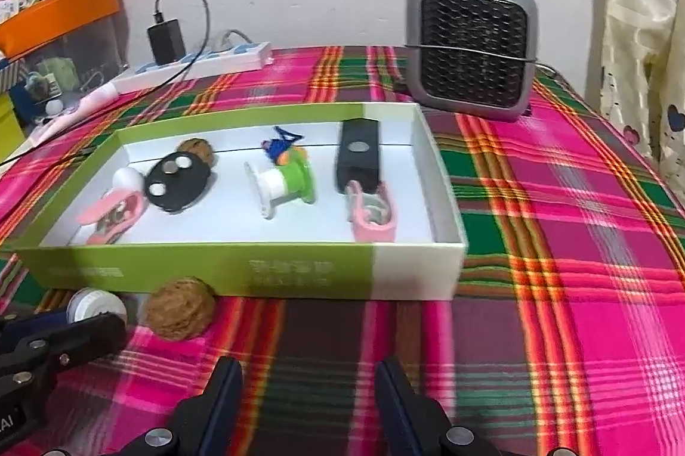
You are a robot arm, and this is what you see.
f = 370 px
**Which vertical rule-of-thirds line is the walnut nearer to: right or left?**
left

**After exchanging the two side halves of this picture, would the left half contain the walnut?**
no

